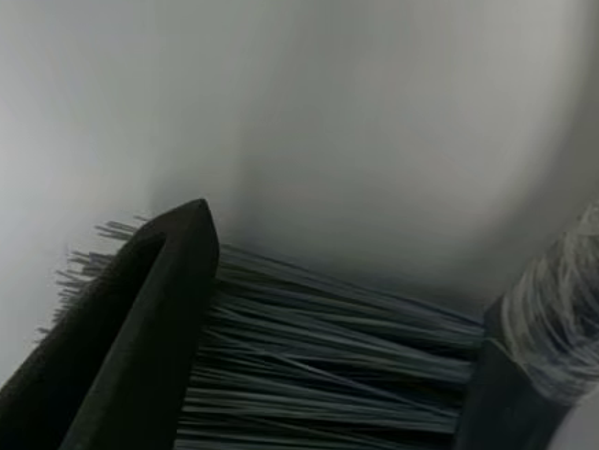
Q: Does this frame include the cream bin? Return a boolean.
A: False
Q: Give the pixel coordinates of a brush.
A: column 484, row 417
